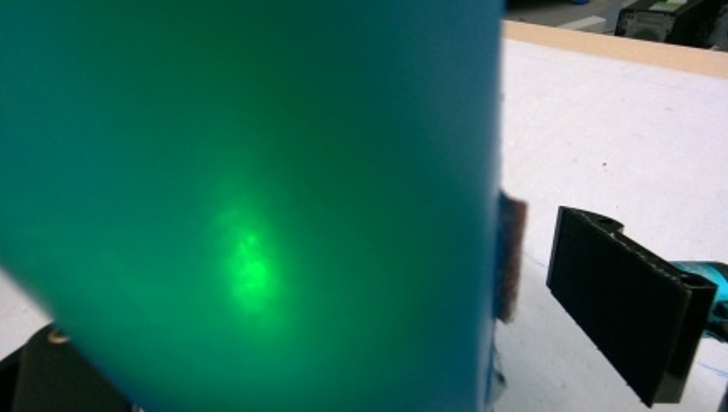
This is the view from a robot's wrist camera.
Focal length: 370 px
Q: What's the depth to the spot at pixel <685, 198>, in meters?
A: 0.171 m
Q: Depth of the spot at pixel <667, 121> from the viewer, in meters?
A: 0.215 m
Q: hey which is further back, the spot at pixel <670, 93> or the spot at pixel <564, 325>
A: The spot at pixel <670, 93>
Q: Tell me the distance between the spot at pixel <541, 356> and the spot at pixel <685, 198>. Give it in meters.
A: 0.110 m
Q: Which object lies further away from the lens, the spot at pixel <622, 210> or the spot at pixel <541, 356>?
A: The spot at pixel <622, 210>
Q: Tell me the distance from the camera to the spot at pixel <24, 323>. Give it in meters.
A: 0.191 m
